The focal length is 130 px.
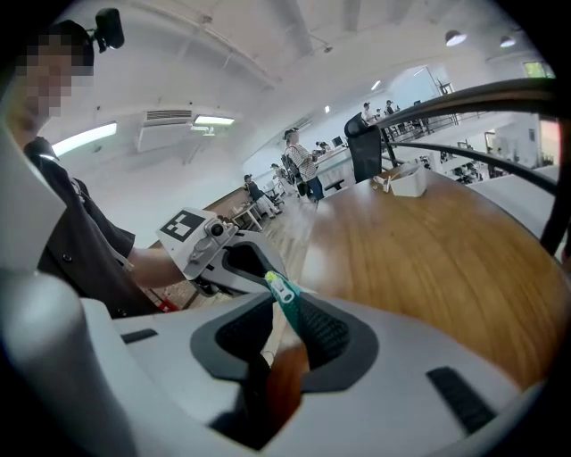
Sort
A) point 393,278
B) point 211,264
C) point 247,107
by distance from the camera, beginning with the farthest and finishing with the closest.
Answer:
point 247,107
point 393,278
point 211,264

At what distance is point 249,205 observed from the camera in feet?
12.563

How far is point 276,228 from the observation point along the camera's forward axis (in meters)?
3.254

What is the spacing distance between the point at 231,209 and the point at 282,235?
191.7cm

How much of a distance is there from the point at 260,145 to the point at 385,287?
14.896ft

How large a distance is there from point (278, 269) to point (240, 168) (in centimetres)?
502.6

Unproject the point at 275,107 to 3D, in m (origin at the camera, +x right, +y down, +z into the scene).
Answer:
(-0.274, -3.238, 3.009)

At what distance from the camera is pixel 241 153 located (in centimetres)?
407.4

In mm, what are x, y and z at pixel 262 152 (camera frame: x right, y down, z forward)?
(-767, -2480, 4234)

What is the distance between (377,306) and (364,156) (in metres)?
1.258

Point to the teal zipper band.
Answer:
(290, 307)

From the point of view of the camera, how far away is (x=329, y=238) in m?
0.470

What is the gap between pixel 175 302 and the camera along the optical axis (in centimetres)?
200.9

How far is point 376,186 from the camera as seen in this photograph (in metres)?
0.579

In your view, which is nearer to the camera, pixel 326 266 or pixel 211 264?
pixel 211 264

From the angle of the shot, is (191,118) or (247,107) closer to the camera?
(191,118)

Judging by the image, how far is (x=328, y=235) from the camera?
0.490 m

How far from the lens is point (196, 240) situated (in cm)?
16.6
